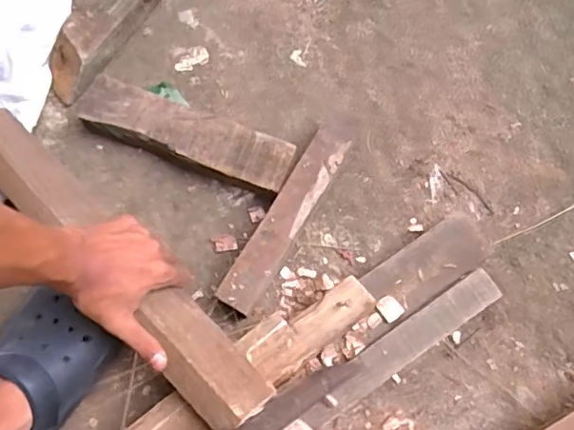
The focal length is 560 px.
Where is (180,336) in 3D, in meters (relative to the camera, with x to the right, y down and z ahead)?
(-0.098, 0.111, 0.512)

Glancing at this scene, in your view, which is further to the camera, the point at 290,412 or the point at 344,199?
the point at 344,199

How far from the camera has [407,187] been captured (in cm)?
67.4

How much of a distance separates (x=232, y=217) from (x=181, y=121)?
127 mm

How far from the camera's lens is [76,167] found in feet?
2.231

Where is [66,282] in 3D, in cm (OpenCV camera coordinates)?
(-18.3, 5.6, 46.2)

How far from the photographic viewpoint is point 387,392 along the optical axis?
2.026ft

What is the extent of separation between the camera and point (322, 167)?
610mm

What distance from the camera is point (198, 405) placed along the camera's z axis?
19.56 inches

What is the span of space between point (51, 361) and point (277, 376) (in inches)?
8.79

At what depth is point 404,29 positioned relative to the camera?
2.342 feet

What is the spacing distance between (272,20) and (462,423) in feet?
1.754

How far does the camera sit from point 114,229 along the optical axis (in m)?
0.533

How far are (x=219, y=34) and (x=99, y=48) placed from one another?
5.89 inches

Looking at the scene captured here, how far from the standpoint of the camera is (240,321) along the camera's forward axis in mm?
634

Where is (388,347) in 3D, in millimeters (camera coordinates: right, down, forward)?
(105, 136, 573)

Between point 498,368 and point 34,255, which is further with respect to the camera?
point 498,368

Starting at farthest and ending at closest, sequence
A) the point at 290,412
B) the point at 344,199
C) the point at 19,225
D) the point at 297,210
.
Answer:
the point at 344,199 → the point at 297,210 → the point at 290,412 → the point at 19,225

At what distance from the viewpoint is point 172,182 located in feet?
2.218

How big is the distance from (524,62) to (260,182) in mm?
374

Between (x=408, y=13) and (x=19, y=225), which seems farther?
(x=408, y=13)

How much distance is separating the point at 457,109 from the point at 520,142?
0.279ft

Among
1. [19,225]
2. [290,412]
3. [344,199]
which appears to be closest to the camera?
[19,225]
